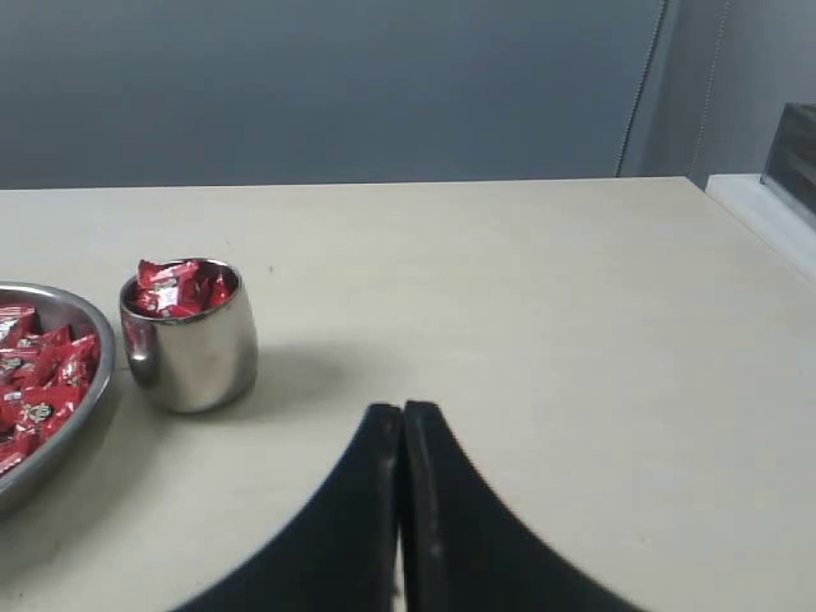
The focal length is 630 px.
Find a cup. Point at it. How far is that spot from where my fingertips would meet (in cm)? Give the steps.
Where the fingertips would meet: pixel (403, 447), depth ≈ 12.0 cm
Cup: pixel (191, 351), depth ≈ 34.9 cm
Ahead = object depth - fingertip depth = 34.9 - 12.0 = 22.9 cm
Right of the fingertips ≈ -11.8 cm
Down from the fingertips ≈ 0.7 cm
Total distance = √(ahead² + right² + down²) = √(22.9² + (-11.8)² + 0.7²) = 25.8 cm
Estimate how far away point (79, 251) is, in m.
0.549
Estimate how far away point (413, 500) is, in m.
0.087
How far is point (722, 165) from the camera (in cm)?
86.9
